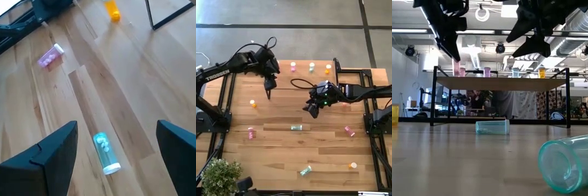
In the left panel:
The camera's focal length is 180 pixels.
1. Tell me if the teal bottle at <106, 153> would slide into a 1cm opening without touching the sides.
no
2. In the real world, how long is the teal bottle at <106, 153> in centimeters? Tell me briefly.
Approximately 6.7cm.
